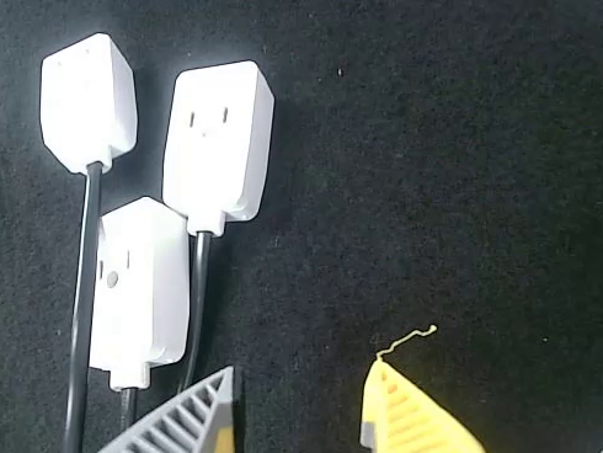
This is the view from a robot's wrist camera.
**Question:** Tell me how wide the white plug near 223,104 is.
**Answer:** Something like 3.2 cm.

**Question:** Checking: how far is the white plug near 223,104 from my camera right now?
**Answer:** It's about 17.6 cm away.

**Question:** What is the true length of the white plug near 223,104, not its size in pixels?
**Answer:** It measures roughly 5.4 cm.

